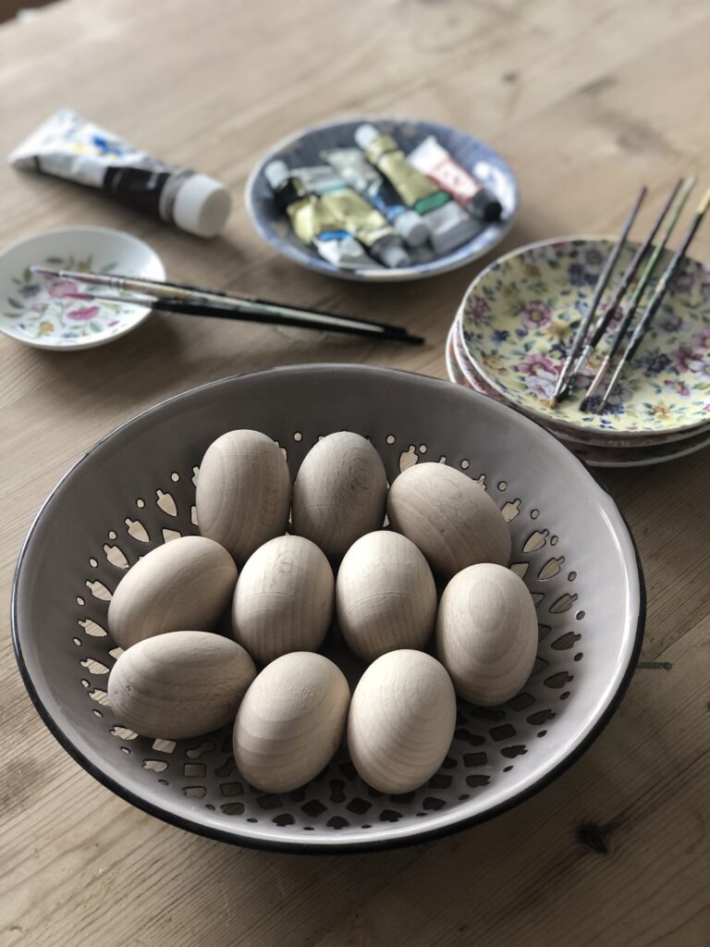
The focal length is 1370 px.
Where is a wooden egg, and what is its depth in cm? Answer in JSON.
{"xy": [400, 720], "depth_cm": 54.2}
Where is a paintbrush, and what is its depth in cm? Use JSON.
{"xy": [226, 303], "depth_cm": 77.4}
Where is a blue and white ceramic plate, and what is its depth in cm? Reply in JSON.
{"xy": [408, 141], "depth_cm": 88.8}
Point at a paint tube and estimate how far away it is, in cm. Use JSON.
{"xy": [124, 173], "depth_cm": 84.9}
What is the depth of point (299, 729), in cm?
54.5
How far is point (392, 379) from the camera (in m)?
0.654
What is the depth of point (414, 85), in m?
0.962
